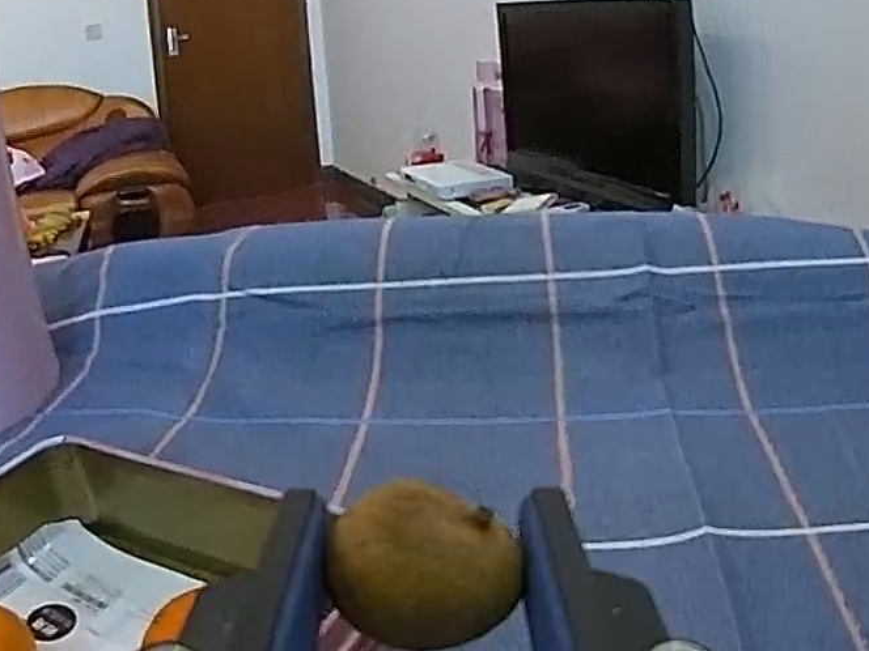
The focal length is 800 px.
**Question:** Which side of the dark brown fruit located at 427,570 is the inner side, facing the television, in the image, right or left?
**Answer:** right

**Question:** Suppose the dark brown fruit located at 427,570 and the television swapped positions. From the camera's view, which side of the television would the dark brown fruit located at 427,570 sit on, right or left?
**Answer:** right

**Question:** In a nearest-first ordering of the television and the dark brown fruit located at 427,570 by distance from the camera, would placing the dark brown fruit located at 427,570 second be correct or wrong?
**Answer:** wrong

